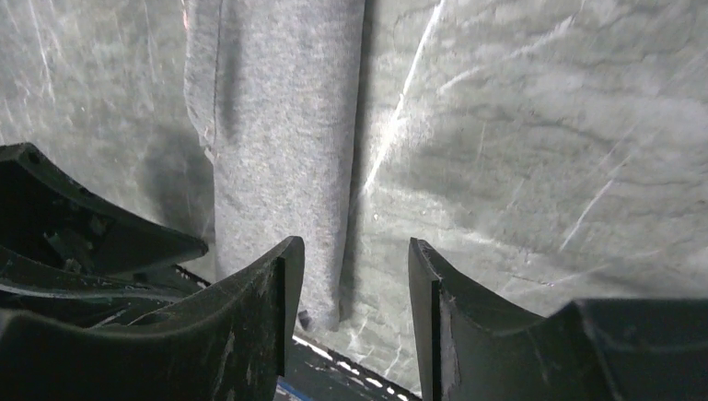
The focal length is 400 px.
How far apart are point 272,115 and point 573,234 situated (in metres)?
0.14

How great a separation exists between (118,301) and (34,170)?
0.289 feet

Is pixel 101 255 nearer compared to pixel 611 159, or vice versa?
pixel 611 159

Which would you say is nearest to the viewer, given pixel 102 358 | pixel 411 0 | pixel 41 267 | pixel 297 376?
pixel 102 358

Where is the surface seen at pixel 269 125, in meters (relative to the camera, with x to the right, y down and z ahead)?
(-0.042, -0.037, 0.199)

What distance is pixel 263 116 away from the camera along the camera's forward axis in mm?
199

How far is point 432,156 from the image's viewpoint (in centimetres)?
15.4

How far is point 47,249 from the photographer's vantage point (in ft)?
0.81

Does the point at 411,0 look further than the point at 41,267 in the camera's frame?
No

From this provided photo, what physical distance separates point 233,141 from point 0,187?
0.13 metres

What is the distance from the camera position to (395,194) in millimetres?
172

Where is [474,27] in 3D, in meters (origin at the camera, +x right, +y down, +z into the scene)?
(0.039, -0.055, 0.125)

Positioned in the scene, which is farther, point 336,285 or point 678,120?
point 336,285

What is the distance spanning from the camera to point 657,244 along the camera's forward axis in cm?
12.1

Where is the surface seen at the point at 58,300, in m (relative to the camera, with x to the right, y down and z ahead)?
(-0.152, 0.052, 0.212)

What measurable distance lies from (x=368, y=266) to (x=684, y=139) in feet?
0.45

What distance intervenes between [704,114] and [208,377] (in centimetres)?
13.3

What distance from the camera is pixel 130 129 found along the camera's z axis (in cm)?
28.2

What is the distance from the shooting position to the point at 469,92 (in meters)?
0.14

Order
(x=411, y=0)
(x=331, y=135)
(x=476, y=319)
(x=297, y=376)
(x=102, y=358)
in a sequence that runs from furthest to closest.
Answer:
1. (x=297, y=376)
2. (x=331, y=135)
3. (x=411, y=0)
4. (x=476, y=319)
5. (x=102, y=358)

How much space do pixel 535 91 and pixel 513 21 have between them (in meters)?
0.02

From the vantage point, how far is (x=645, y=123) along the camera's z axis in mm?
109

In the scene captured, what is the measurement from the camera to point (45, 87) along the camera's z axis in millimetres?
333
